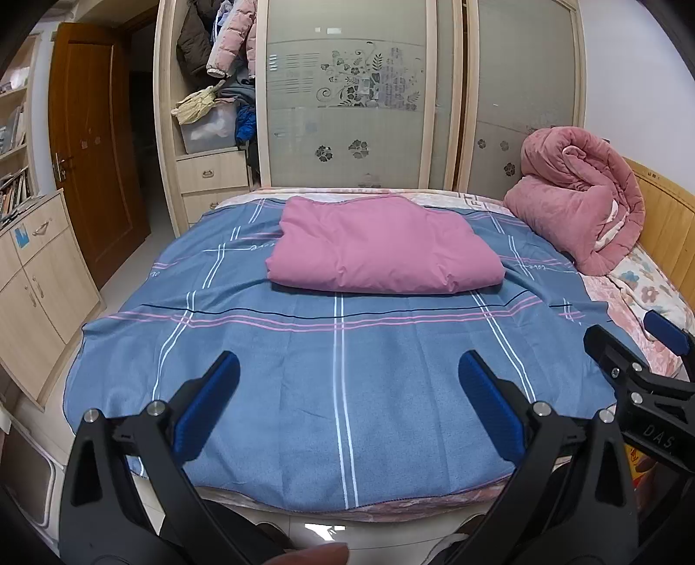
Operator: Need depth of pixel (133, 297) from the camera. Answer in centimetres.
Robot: 52.7 centimetres
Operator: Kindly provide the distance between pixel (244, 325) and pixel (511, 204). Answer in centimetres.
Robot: 125.1 centimetres
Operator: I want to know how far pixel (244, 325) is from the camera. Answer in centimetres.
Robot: 49.2 centimetres
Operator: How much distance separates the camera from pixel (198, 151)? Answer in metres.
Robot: 1.171 metres
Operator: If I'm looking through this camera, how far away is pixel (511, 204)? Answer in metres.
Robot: 1.104 metres
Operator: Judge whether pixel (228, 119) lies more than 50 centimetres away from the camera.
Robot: yes
